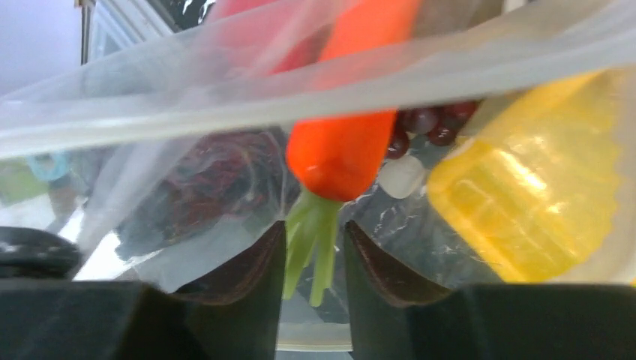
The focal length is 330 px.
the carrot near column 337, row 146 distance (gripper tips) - 0.040 metres
